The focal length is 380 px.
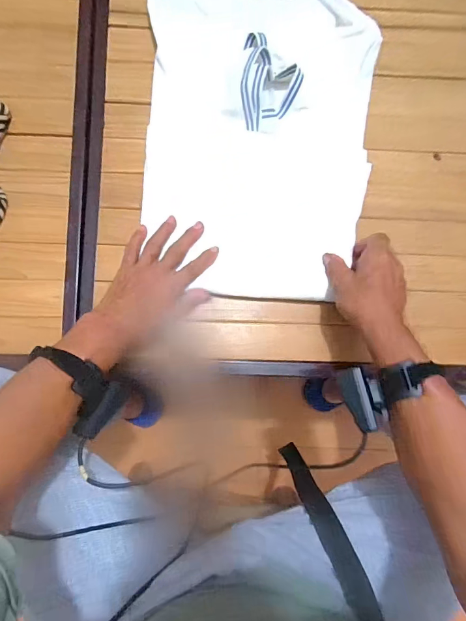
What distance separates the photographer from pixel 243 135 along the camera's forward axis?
0.528 metres

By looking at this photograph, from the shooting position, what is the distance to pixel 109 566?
387mm

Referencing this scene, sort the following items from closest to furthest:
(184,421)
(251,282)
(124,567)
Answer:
(124,567)
(251,282)
(184,421)

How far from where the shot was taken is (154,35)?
538mm

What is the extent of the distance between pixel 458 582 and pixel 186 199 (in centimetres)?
49.8

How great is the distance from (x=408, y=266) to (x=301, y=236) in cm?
18.7

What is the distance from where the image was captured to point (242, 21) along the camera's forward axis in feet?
1.809

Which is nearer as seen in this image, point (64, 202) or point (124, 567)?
point (124, 567)

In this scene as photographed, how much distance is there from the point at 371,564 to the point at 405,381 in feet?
0.749

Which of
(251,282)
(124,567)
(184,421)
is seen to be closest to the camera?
(124,567)

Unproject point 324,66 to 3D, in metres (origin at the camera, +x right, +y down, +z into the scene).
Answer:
(0.122, -0.328, 0.550)

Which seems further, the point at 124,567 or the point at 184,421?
the point at 184,421

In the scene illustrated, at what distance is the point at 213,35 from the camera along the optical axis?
1.792 ft

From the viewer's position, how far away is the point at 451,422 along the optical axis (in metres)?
0.343

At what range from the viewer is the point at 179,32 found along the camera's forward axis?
0.542 meters

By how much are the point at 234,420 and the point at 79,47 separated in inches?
28.65

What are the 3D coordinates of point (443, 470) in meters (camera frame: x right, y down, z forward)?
(0.188, 0.144, 0.333)

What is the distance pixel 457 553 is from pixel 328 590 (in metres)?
0.160

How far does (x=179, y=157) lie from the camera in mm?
517

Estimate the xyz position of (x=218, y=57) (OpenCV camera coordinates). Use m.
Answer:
(-0.022, -0.339, 0.543)

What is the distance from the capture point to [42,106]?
1.730ft

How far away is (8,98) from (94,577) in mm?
615

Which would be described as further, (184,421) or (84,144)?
(184,421)
